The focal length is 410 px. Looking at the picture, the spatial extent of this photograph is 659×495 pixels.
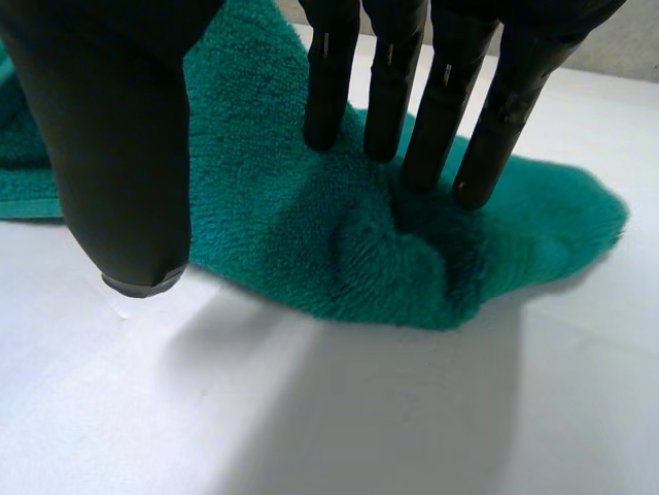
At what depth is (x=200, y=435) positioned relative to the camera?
0.127 meters

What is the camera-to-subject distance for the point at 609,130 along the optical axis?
33.7 centimetres

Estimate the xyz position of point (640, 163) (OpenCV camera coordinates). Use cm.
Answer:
(22.1, -5.6, 28.1)

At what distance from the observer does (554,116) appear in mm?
358

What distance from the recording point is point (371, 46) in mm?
551

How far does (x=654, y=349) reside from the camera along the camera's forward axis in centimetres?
15.4

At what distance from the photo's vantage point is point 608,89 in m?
0.469

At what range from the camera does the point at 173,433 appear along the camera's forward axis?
12.7cm

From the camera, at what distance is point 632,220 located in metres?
0.217

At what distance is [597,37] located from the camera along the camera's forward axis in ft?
1.723

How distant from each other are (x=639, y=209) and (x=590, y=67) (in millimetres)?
428

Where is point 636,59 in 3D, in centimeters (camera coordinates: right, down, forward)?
(40.1, -23.8, 51.9)

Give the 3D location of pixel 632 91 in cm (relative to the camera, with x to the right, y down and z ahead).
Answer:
(35.9, -17.9, 47.0)
